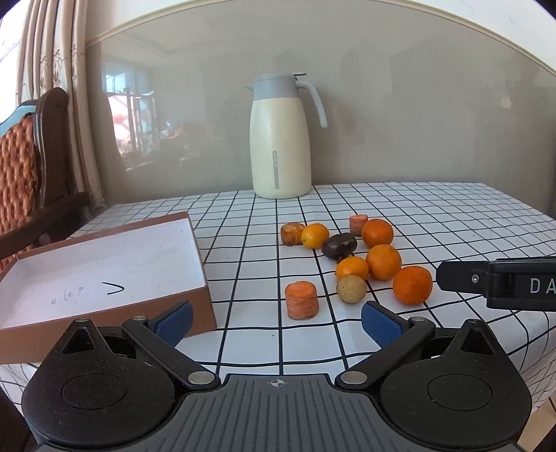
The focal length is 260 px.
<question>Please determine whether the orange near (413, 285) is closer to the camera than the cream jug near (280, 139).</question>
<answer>yes</answer>
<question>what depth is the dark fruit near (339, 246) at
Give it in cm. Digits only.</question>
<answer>28.9</answer>
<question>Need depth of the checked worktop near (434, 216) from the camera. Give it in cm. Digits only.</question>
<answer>41.5</answer>
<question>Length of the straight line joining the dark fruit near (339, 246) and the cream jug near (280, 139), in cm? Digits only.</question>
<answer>30.0</answer>
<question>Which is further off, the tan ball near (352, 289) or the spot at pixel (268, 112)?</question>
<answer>spot at pixel (268, 112)</answer>
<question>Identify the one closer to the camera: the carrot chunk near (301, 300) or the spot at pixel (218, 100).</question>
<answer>carrot chunk near (301, 300)</answer>
